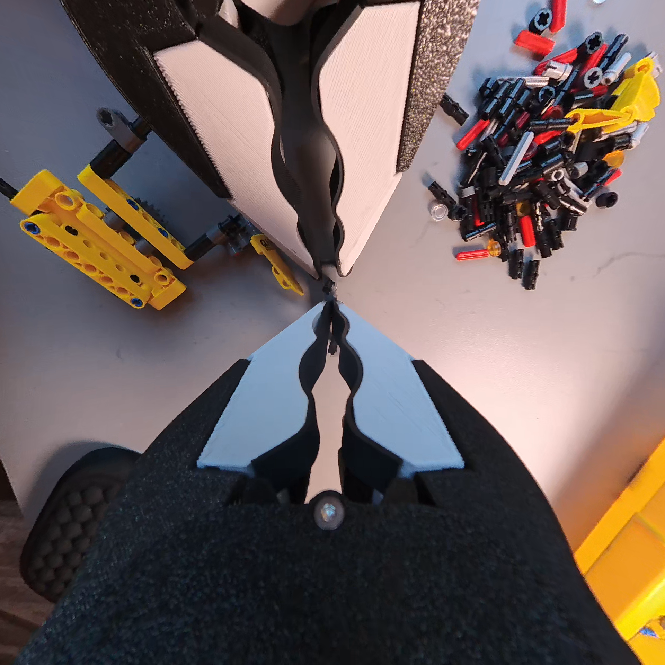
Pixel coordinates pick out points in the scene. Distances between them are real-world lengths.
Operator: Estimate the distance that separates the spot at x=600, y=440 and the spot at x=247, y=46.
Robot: 27.4 cm.
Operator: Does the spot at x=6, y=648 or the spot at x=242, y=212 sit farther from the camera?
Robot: The spot at x=6, y=648.
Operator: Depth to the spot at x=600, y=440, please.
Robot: 18.6 cm.
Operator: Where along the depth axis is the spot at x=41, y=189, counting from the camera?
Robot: 12.1 cm.
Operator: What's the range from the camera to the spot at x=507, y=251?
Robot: 14.9 cm.
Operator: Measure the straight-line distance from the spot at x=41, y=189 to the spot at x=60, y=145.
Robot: 5.1 cm.
